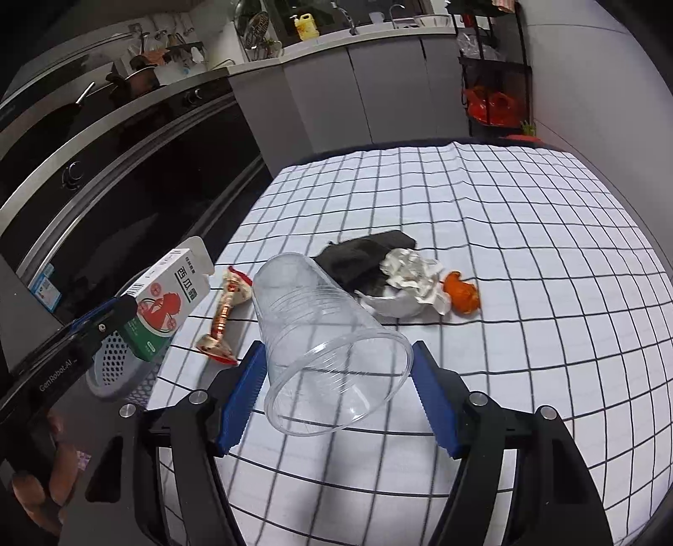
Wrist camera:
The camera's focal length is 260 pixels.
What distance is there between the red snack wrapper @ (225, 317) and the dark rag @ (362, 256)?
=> 14.8 cm
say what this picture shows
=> A gripper with blue pads holds a clear plastic cup over a table with some crumpled items on it, in a kitchen.
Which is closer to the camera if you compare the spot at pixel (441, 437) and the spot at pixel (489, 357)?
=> The spot at pixel (441, 437)
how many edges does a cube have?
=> 12 edges
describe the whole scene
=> A two-jaw gripper is holding a clear plastic cup above a table with a grid-patterned cloth, and a second arm at the left holds a white and green carton. Crumpled black and white items, an orange scrap and a red and gold wrapper lie on the cloth. Behind are grey kitchen cabinets, a counter and a black shelf rack.
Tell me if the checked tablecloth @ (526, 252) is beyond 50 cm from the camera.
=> No
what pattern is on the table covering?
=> black grid lines on white
